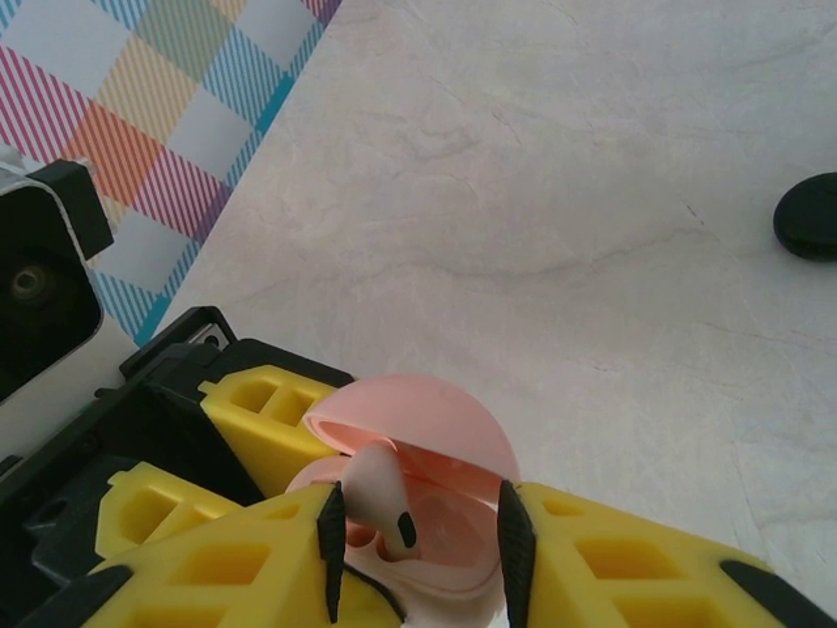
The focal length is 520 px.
How wide is the pale earbud from the gripper's point of view?
1 cm
What would the pale earbud measure tip to tip?
2 cm
Could you estimate how far the charging case is from the camera?
9 cm
So how far away from us is the pale earbud in this picture?
9 cm
